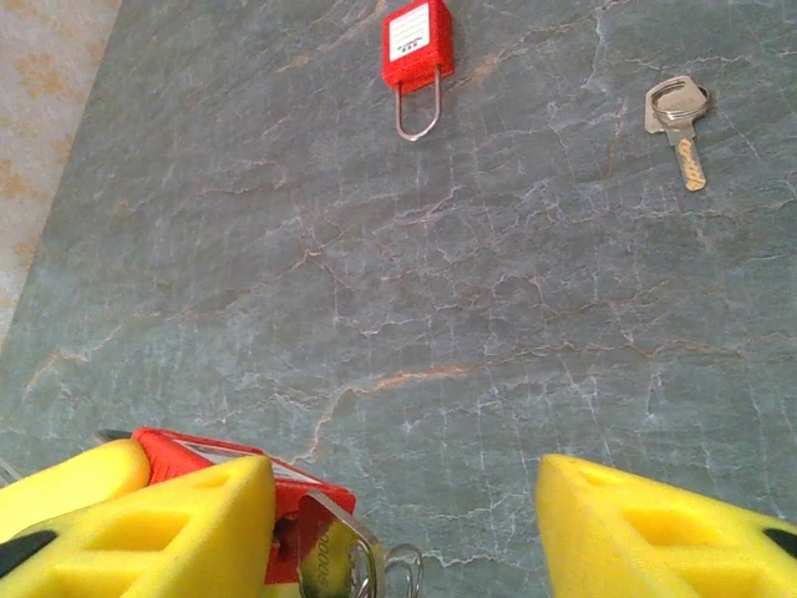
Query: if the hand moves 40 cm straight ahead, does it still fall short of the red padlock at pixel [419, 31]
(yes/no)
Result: No
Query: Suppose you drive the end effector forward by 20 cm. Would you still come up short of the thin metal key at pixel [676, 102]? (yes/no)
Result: No
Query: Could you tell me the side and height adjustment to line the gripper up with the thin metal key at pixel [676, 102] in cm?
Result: Right: 11.6 cm and up: 5.6 cm
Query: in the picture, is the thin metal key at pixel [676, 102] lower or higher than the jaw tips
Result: Higher
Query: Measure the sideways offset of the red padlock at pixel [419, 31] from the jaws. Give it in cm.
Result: Right: 0.8 cm
